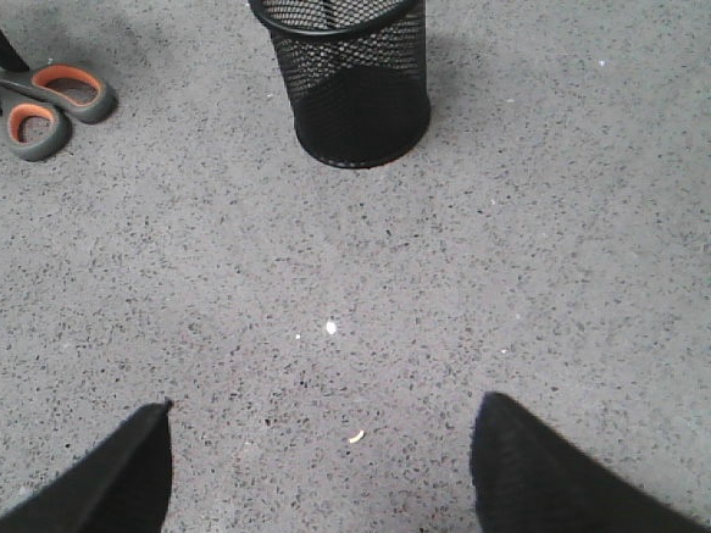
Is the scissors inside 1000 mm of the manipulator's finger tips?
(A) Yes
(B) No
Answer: (A) Yes
